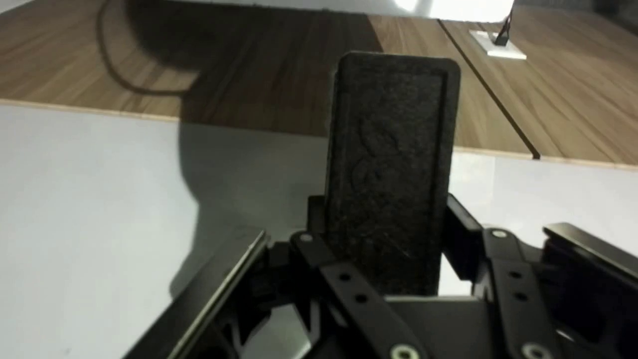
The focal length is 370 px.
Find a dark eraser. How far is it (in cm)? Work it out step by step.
Pixel: (394, 160)
Endpoints: (326, 167), (449, 180)
Apparent size = sqrt((449 - 326)^2 + (180 - 167)^2) = 124 px
Actual size: about 4.9 cm
Distance = focal length * actual size / apparent size = 370 * 4.9 / 124 = 14.6 cm
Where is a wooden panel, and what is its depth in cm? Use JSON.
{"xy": [573, 99], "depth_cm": 58.8}
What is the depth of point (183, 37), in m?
0.690
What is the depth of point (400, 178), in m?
0.147
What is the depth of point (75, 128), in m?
0.450
